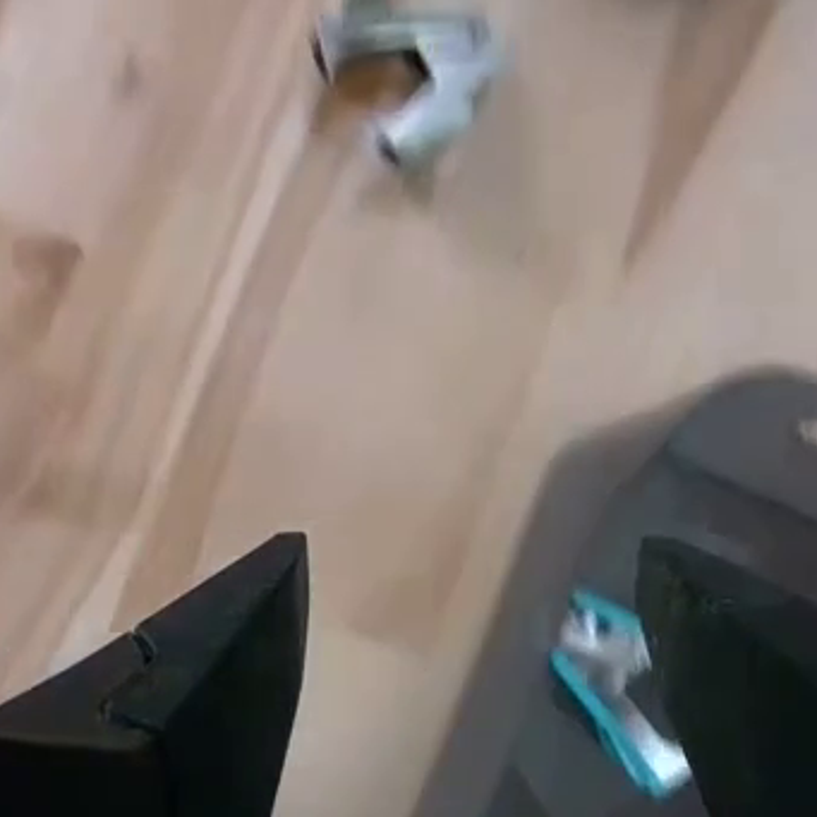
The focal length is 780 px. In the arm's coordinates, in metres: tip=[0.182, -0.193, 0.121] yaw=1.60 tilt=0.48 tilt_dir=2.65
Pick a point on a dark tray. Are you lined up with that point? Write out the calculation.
Dark tray: at (736, 521)
Where the gripper would land: (329, 525)
Offset right in the image ≈ 0.135 m
Offset up in the image ≈ -0.001 m
Image right, in the arm's axes = (cos(yaw), sin(yaw)) = (cos(1.60), sin(1.60)) = (-0.029, 1.000)
Image up, in the arm's axes = (-sin(yaw), cos(yaw)) = (-1.000, -0.029)
Move = offset right × image right + offset up × image up = 0.135 × (-0.029, 1.000) + (-0.001) × (-1.000, -0.029) = (-0.003, 0.135) m
New position = tip + move = (0.182, -0.193) + (-0.003, 0.135) = (0.179, -0.058) m
Length of the move = √((-0.003)² + 0.135²) = 0.135 m
Lined up (within 0.02 m)? 0.135 ≥ 0.02, so no
